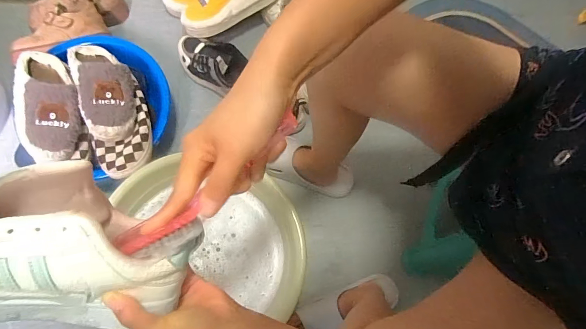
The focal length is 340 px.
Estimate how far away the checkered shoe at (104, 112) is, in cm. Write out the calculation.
Edge pixels: (81, 44), (125, 178)
True span across the line of sight ≈ 29.2 cm
Span in the image = √((125 - 81)² + (178 - 44)²) = 141 px
Distance = focal length · true span / span in the image = 340 · 29.2 / 141 = 70.4 cm
